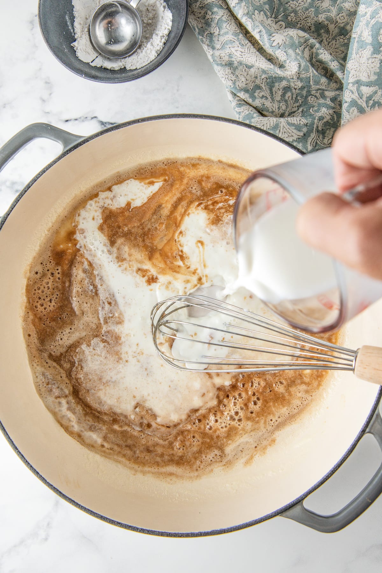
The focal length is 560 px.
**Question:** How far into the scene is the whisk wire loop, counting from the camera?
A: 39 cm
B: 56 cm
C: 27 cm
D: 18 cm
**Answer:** A

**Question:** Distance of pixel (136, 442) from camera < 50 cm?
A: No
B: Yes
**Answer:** B

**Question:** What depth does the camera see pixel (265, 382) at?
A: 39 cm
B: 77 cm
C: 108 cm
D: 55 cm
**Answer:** A

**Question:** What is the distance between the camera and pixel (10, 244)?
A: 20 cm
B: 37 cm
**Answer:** B

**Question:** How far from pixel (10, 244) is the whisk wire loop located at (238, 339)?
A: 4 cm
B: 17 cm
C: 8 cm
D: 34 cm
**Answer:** B

